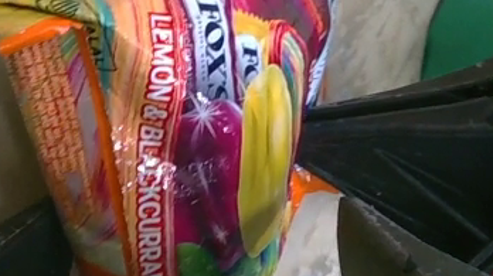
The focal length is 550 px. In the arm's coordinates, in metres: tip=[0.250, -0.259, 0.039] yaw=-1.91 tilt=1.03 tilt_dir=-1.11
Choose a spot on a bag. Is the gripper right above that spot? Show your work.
Bag: pixel (197, 139)
Where the gripper would land: (203, 206)
Error right in the picture ≈ -0.017 m
Error up in the picture ≈ 0.022 m
Picture right, in the arm's axes = (cos(yaw), sin(yaw)) = (cos(-1.91), sin(-1.91)) = (-0.333, -0.943)
Picture up, in the arm's axes = (-sin(yaw), cos(yaw)) = (0.943, -0.333)
Move = error right * picture right + error up * picture up = -0.017 * (-0.333, -0.943) + 0.022 * (0.943, -0.333) = (0.026, 0.009) m
Goal = tip + move = (0.250, -0.259) + (0.026, 0.009) = (0.276, -0.250) m
Distance to move = sqrt(0.026^2 + 0.009^2) = 0.028 m
Lined up (within 0.02 m)? 0.028 >= 0.02, so no
